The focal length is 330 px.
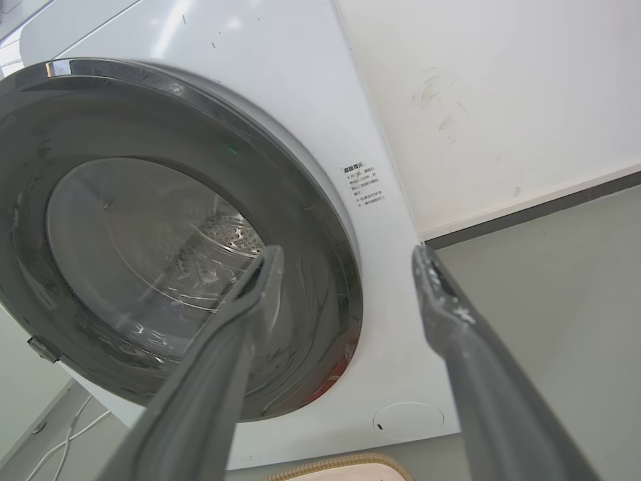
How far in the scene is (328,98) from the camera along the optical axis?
309 millimetres

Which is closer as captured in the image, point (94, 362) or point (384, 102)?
point (94, 362)

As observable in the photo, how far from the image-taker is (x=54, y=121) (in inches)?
12.59

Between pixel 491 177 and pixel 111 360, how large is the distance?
94.2cm

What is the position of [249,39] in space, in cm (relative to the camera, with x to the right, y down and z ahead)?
(-6.3, -17.9, 29.3)

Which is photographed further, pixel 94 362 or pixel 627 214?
pixel 627 214

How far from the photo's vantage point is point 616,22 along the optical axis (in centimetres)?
65.2

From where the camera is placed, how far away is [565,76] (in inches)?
28.61

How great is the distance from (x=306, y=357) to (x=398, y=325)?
131 mm

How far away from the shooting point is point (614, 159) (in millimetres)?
803

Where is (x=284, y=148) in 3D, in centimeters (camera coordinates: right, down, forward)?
(-3.2, -8.2, 29.5)

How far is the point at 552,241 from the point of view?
847mm

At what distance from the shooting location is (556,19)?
0.673 m

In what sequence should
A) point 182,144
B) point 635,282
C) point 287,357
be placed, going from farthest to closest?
point 635,282
point 287,357
point 182,144

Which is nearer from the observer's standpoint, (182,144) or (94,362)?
(182,144)

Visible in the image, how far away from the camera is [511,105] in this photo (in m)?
0.780

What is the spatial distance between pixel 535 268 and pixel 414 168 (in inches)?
16.14

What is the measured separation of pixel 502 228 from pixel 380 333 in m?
0.738

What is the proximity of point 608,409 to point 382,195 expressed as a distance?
0.525m

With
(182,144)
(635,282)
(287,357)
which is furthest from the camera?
(635,282)

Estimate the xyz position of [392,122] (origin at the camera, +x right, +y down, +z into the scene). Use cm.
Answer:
(18.9, -30.9, 85.0)

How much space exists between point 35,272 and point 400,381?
52.6 cm

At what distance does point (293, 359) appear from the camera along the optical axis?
43.9cm
